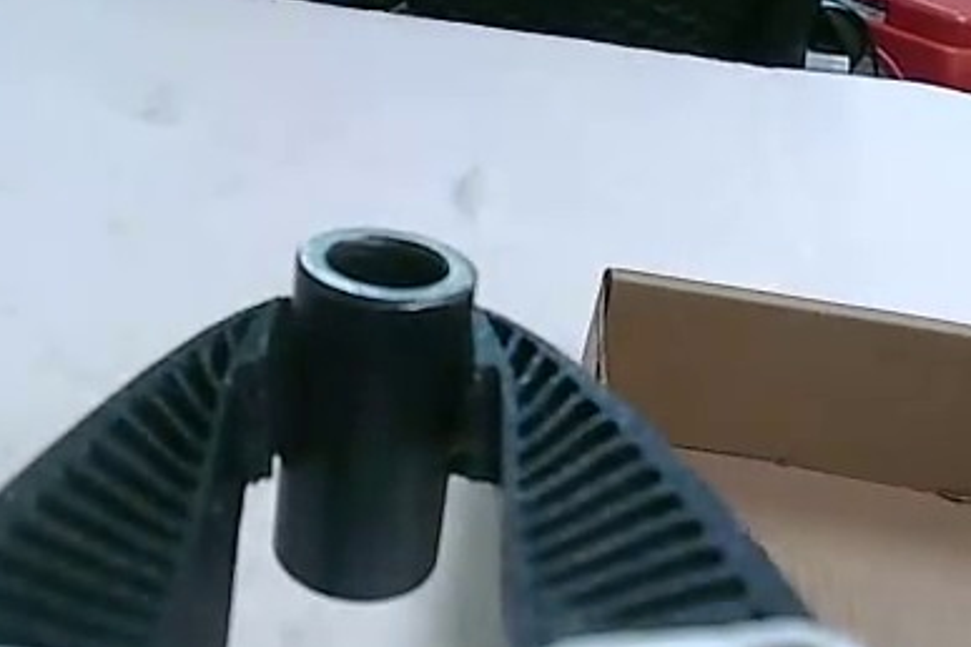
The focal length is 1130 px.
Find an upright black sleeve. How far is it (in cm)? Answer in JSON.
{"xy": [375, 425], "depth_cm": 11.9}
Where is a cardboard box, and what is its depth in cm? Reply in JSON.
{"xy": [891, 389], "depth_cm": 27.0}
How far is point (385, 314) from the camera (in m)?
0.115
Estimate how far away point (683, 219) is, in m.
0.394
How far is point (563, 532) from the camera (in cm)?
9.3
